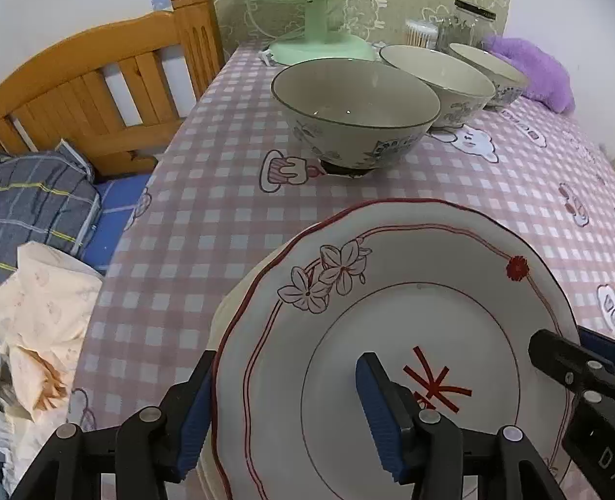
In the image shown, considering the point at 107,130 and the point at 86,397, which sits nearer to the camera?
the point at 86,397

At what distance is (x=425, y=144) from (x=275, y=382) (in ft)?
0.88

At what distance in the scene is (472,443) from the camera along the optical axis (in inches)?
2.50

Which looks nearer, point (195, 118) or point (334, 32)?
point (195, 118)

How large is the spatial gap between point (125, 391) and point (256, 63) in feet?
1.49

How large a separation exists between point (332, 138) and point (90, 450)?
0.20m

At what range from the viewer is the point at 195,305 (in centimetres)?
17.9

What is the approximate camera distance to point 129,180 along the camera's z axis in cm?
67.6

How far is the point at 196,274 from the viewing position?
0.628 feet

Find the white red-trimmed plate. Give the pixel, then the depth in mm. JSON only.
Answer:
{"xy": [407, 308], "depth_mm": 136}

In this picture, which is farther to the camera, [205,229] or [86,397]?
[205,229]

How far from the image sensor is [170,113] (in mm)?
600

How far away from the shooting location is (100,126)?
60.4cm

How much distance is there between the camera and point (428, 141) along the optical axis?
27.9 centimetres

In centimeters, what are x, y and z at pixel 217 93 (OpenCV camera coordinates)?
(-11.1, -20.3, 33.4)

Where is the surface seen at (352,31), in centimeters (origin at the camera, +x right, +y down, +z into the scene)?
(9.1, -42.1, 45.9)

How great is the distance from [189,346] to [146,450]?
0.12m

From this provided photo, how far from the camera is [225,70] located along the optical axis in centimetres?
38.1
